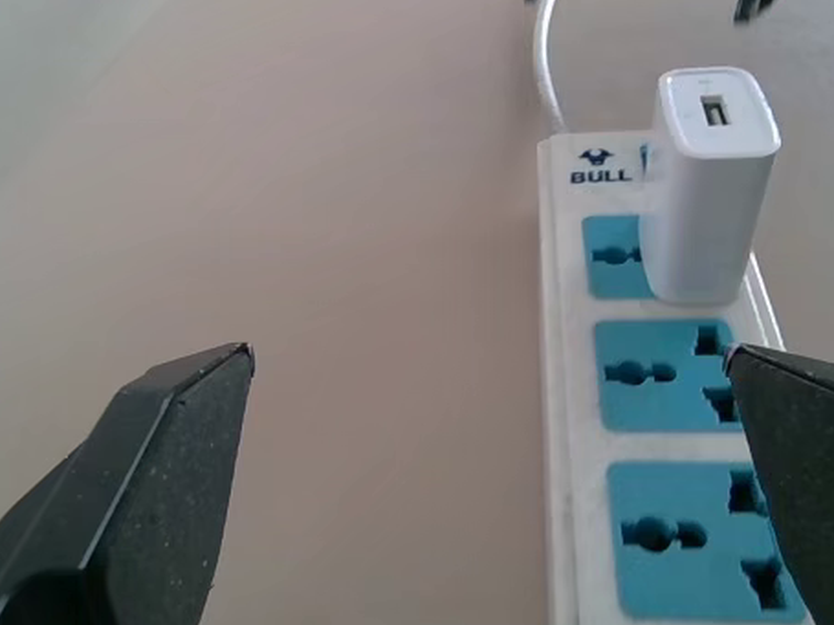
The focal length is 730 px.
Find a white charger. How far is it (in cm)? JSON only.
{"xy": [715, 132], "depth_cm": 15.7}
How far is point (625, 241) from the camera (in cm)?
19.7
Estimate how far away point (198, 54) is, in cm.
38.3
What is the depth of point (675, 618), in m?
0.128
